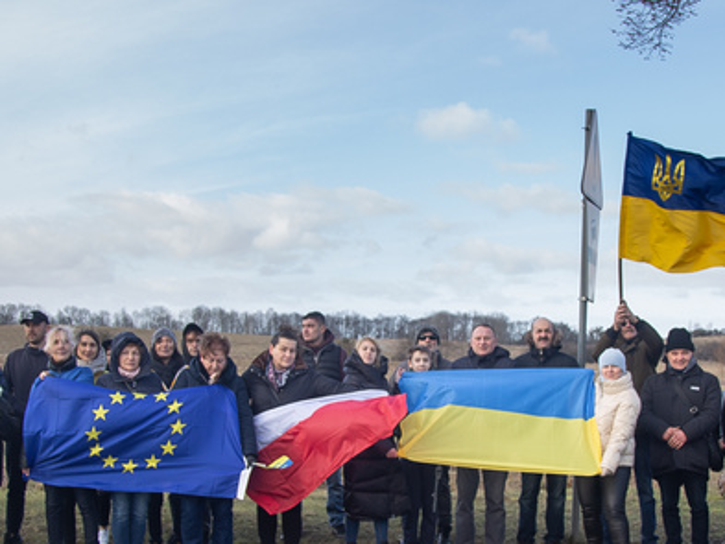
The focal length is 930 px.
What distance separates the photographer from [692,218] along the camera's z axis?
33.3 ft

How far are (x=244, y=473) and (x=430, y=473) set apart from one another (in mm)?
1924

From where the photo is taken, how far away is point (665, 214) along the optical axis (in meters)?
10.1

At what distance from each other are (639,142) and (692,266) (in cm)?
150

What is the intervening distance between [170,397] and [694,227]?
592cm

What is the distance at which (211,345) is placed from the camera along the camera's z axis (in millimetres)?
8697

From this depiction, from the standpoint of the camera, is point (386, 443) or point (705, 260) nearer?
point (386, 443)

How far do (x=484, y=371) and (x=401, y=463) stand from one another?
4.23 ft

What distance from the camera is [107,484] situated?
27.8 feet

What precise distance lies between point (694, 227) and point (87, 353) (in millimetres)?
6604

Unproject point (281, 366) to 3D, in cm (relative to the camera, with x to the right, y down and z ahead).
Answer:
(-79, 92, 903)

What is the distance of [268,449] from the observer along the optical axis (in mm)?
8735

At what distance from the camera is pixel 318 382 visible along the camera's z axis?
9040 millimetres

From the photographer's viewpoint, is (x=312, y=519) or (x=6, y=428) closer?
(x=6, y=428)

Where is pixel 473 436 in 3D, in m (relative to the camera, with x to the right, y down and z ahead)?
(1.09, 1.62, 9.05)

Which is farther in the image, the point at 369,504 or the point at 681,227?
the point at 681,227

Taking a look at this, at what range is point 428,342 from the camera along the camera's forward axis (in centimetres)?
1029

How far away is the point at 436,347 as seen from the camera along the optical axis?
1028 cm

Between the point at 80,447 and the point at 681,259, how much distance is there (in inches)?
259

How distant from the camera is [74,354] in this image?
925 cm

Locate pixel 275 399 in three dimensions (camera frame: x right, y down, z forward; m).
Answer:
(-0.84, 1.24, 8.97)
